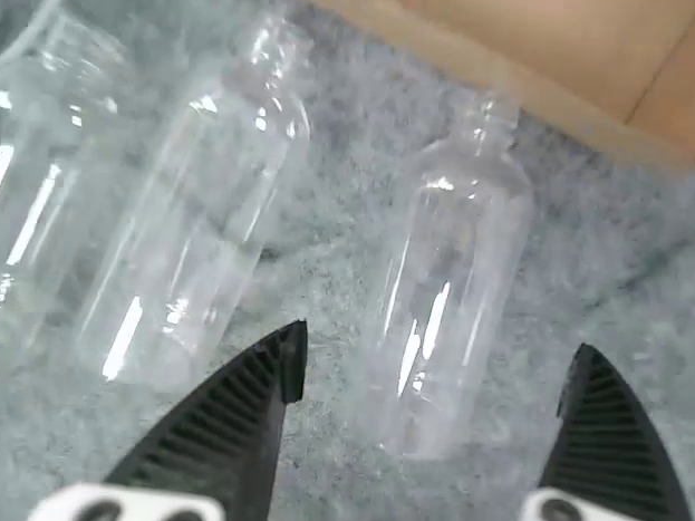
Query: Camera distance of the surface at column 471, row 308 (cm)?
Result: 18.8 centimeters
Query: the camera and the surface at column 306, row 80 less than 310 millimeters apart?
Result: Yes
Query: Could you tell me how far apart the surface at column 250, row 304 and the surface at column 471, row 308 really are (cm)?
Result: 8.3 centimeters
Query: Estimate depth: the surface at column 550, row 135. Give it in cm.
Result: 17.2 centimeters
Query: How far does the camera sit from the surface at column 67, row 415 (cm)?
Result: 20.2 centimeters
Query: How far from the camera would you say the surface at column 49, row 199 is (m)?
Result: 0.178 meters
